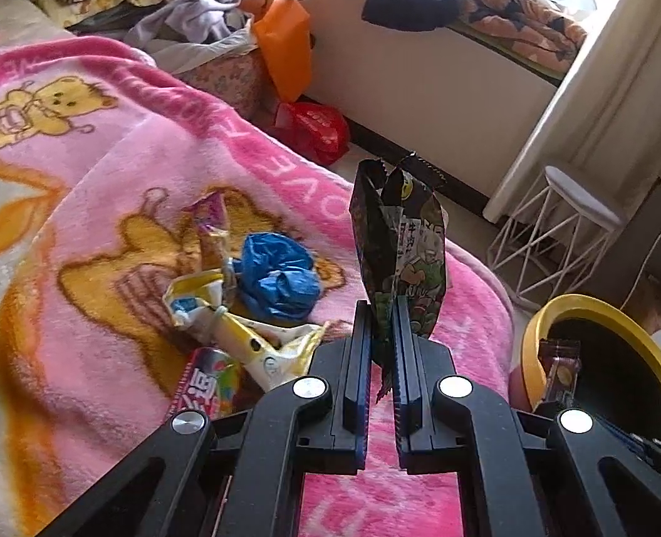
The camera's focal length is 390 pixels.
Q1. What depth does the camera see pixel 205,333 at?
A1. 23.3 centimeters.

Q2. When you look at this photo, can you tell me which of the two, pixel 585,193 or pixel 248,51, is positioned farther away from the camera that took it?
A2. Pixel 248,51.

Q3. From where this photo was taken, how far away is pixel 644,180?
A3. 103.1 centimeters.

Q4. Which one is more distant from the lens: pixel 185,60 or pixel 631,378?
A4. Pixel 185,60.

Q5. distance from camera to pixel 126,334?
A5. 22.1 centimeters.

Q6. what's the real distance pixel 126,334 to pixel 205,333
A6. 5.4 centimeters.

